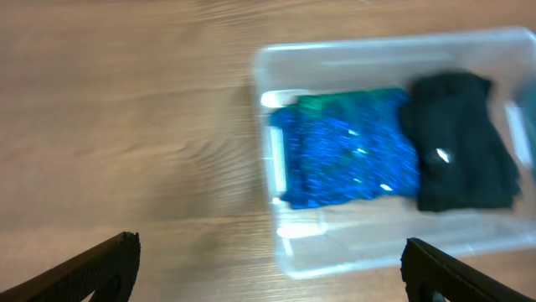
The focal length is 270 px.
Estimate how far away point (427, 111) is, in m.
0.397
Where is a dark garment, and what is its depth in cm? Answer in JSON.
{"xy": [470, 174], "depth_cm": 38.6}
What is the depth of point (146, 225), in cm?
42.5
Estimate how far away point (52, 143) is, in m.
0.429
